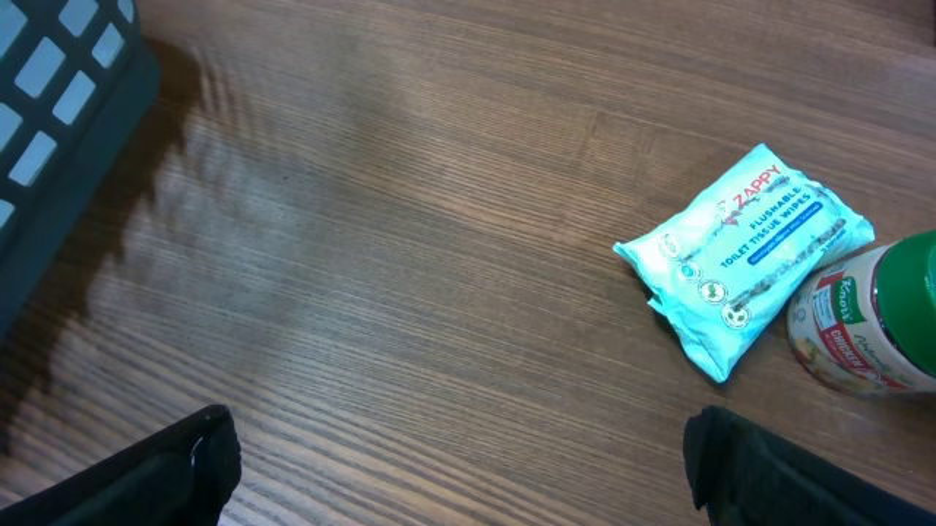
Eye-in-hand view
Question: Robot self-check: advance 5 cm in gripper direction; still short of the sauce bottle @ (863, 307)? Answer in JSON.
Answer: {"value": true}

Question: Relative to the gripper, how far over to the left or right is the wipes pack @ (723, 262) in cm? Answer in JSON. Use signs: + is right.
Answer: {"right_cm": 13.2}

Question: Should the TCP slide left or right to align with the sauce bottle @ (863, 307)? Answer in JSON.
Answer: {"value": "right"}

